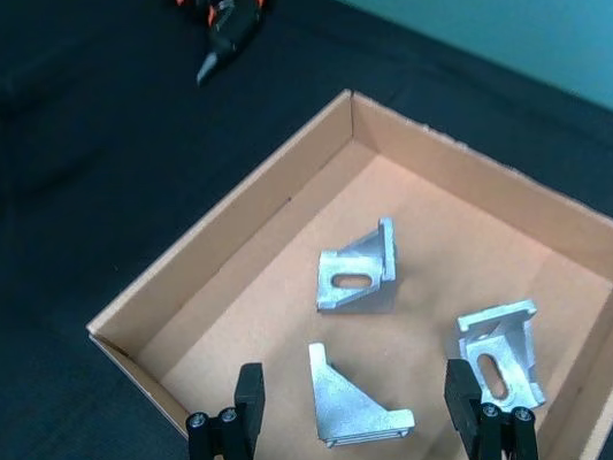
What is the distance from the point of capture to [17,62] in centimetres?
39.2

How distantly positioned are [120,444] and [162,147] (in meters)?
0.19

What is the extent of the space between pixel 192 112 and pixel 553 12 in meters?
0.48

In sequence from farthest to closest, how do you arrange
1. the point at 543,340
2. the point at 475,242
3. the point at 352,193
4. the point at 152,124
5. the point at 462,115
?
1. the point at 152,124
2. the point at 462,115
3. the point at 352,193
4. the point at 475,242
5. the point at 543,340

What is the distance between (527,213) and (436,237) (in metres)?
0.05

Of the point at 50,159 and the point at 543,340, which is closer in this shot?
the point at 543,340

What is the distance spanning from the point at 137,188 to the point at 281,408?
6.91 inches

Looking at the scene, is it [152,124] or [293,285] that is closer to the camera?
[293,285]

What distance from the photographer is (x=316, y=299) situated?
0.25 meters

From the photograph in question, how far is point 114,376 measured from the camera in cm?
24.1

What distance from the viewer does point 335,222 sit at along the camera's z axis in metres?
0.28

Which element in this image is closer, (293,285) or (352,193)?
(293,285)

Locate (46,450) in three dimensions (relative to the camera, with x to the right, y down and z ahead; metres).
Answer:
(-0.126, 0.107, 0.226)

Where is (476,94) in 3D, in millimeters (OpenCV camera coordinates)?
(125, -99, 324)

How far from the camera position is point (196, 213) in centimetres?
29.3

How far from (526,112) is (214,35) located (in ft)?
0.80

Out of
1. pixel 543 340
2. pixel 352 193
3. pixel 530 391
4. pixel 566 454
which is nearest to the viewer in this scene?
pixel 566 454

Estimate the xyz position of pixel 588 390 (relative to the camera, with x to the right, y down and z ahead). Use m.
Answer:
(0.128, 0.073, 0.201)

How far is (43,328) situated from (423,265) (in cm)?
21.8

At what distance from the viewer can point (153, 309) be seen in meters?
0.24

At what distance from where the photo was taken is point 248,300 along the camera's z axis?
255 millimetres

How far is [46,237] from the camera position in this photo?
292 millimetres

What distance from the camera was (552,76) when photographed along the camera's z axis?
23.93 inches
